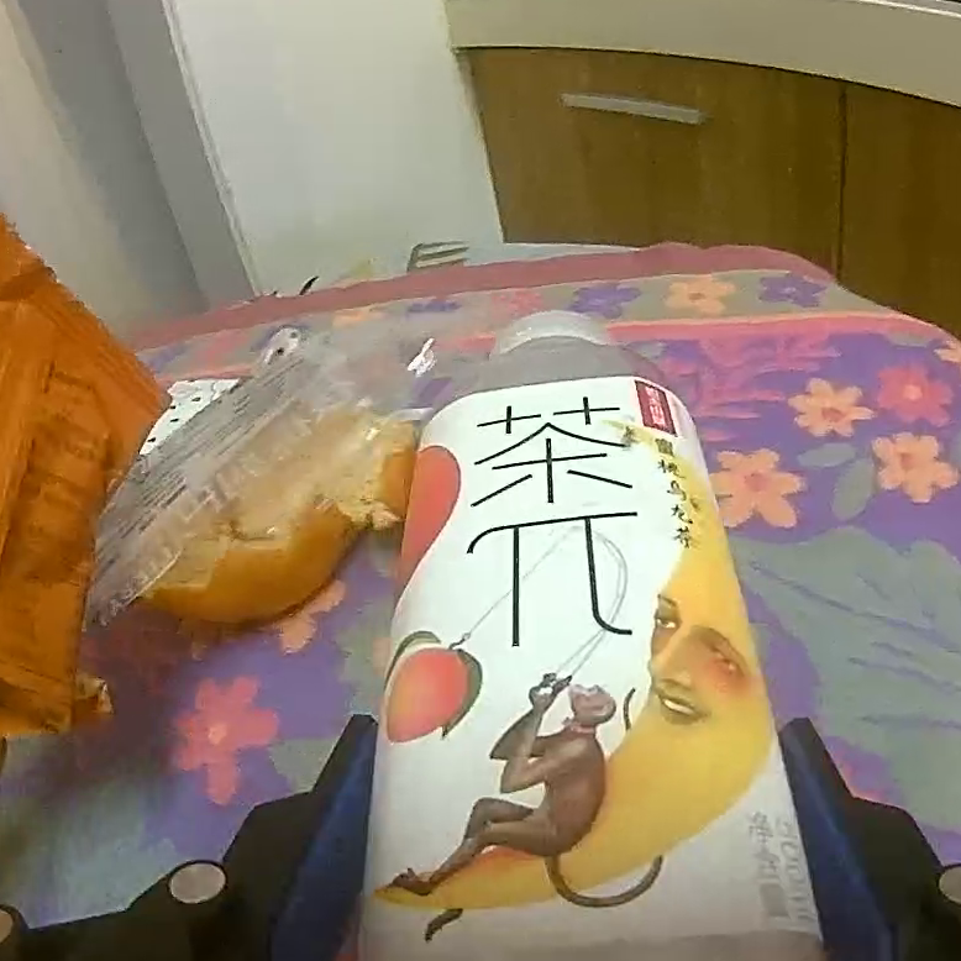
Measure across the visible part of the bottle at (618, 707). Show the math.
Physical size: about 5.5 cm
Opposite edges: (382, 707), (768, 707)
Size in pixels = 768 - 382 = 386 px
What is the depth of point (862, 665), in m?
0.168
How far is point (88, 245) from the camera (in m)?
0.717
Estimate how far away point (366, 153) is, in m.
0.595
